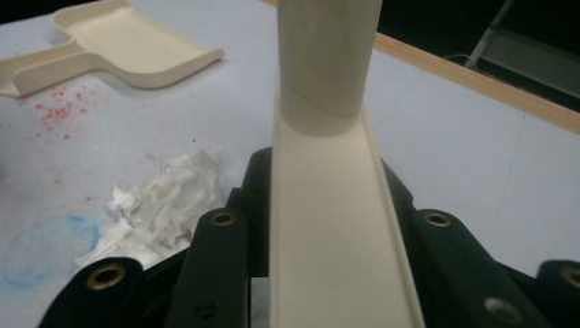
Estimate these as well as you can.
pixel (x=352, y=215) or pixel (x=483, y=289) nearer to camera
pixel (x=483, y=289)
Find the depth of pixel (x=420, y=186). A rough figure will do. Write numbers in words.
twenty-four centimetres
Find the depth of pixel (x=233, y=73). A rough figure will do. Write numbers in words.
thirty-two centimetres
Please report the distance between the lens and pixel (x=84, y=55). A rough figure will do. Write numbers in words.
twenty-eight centimetres
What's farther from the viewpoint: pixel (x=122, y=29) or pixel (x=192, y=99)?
pixel (x=122, y=29)
